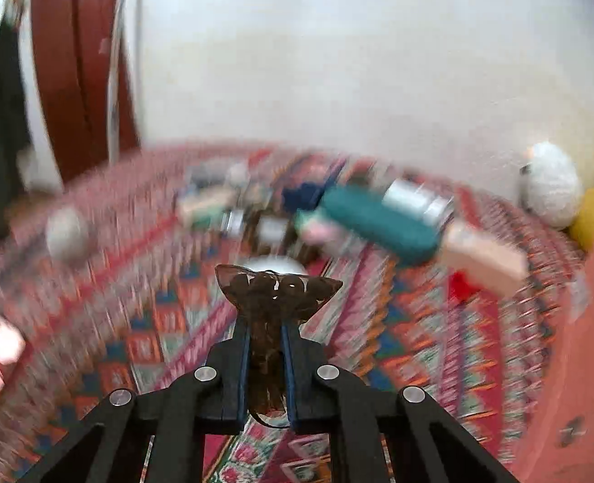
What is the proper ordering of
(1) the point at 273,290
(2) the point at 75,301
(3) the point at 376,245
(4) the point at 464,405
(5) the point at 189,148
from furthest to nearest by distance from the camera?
(5) the point at 189,148, (3) the point at 376,245, (2) the point at 75,301, (4) the point at 464,405, (1) the point at 273,290

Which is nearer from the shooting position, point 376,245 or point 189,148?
point 376,245

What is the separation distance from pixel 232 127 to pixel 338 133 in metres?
0.268

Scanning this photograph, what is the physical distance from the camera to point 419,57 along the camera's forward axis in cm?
43.4

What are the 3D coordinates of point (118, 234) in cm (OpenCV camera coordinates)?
(-24.2, -1.2, 32.9)

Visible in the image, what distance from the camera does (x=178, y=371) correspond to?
193mm

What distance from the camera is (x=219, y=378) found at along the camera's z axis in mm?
62

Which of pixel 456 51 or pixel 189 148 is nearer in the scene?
pixel 456 51

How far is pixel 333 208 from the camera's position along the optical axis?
0.344m

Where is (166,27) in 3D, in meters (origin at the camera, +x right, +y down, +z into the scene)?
(-0.331, -0.591, 0.542)

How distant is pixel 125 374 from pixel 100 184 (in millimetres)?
440

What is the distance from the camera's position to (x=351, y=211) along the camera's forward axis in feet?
1.111

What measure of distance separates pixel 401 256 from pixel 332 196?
4.61 inches

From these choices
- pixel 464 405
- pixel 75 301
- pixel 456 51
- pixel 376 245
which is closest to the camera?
pixel 464 405

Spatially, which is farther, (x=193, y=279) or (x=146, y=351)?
(x=193, y=279)

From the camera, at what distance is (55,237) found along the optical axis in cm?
23.0

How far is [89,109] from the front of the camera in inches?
30.28

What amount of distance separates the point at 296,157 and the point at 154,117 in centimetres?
48.3

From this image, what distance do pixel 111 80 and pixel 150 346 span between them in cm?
90.2

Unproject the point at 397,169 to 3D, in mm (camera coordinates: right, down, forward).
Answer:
(220, -156, 572)

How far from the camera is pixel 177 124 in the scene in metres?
0.701

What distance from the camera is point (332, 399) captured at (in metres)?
0.060

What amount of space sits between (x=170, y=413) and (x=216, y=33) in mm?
745
